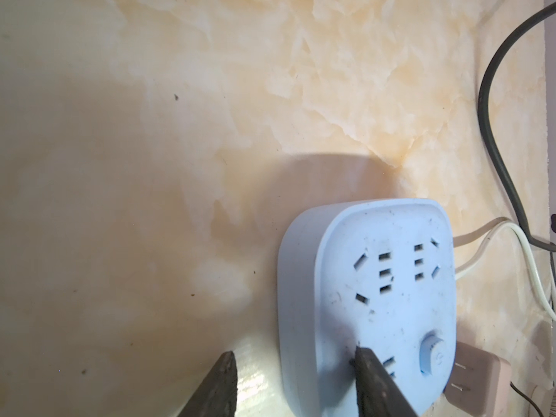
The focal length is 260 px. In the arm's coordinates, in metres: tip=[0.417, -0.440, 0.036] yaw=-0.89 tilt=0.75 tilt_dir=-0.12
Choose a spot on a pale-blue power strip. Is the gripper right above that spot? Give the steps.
Pale-blue power strip: at (379, 280)
Where the gripper would land: (265, 349)
Offset right in the image ≈ 0.036 m
Offset up in the image ≈ 0.029 m
Image right, in the arm's axes = (cos(yaw), sin(yaw)) = (cos(-0.89), sin(-0.89)) = (0.629, -0.777)
Image up, in the arm's axes = (-sin(yaw), cos(yaw)) = (0.777, 0.629)
Move = offset right × image right + offset up × image up = 0.036 × (0.629, -0.777) + 0.029 × (0.777, 0.629) = (0.045, -0.010) m
New position = tip + move = (0.417, -0.440) + (0.045, -0.010) = (0.462, -0.450) m
Length of the move = √(0.045² + (-0.010)²) = 0.046 m
Lined up (within 0.02 m)? 0.046 ≥ 0.02, so no
